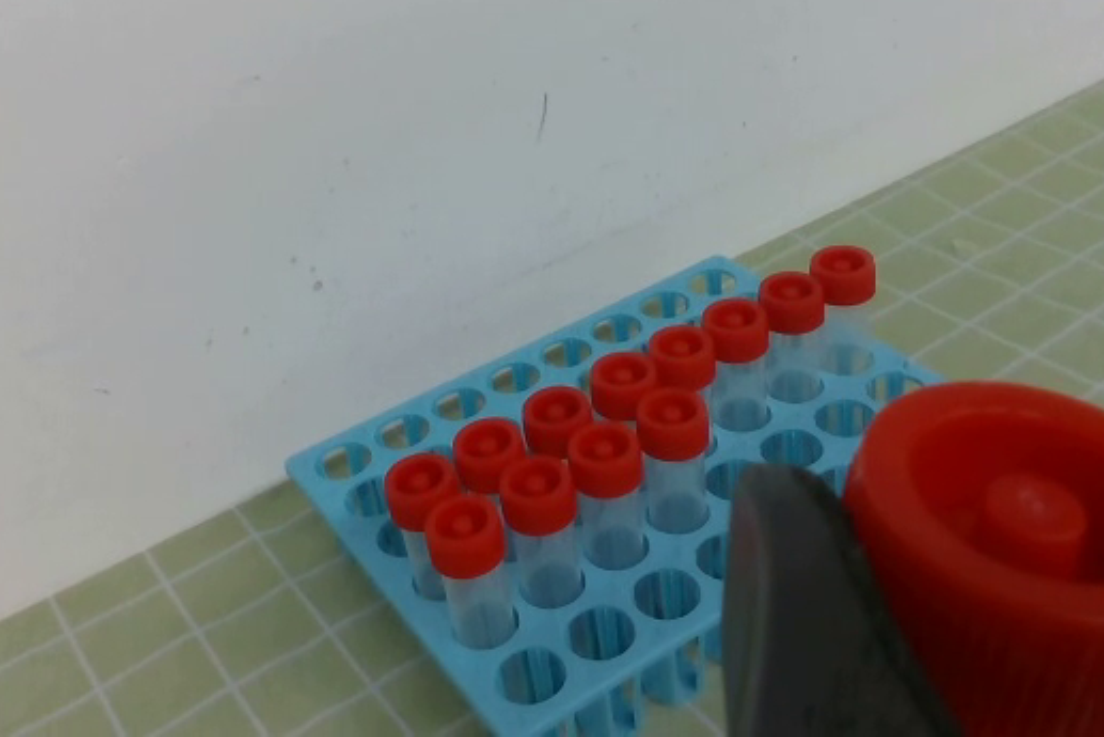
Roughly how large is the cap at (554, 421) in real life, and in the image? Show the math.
Real size: about 2.8 cm
Endpoints: (524, 421), (588, 421)
Size in pixels = 588 - 524 = 64 px
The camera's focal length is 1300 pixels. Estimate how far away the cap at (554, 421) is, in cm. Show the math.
Depth = focal length * real size / size in pixels = 1300 * 2.8 / 64 = 56.9 cm
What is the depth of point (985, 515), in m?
0.107
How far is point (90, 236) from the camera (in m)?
0.600
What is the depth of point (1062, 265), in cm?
75.5
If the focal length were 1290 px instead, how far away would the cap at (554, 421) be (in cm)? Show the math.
Depth = focal length * real size / size in pixels = 1290 * 2.8 / 64 = 56.4 cm
